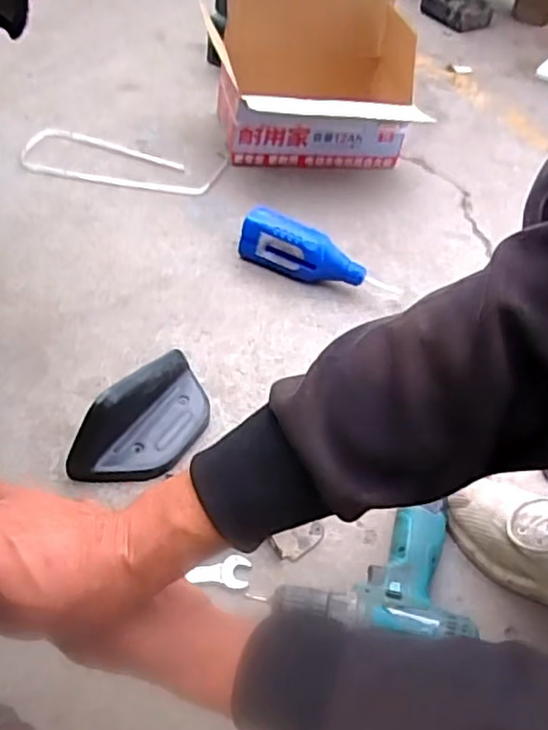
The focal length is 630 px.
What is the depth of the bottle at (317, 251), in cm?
92.3
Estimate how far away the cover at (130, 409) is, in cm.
70.6
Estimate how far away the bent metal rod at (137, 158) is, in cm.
110.4
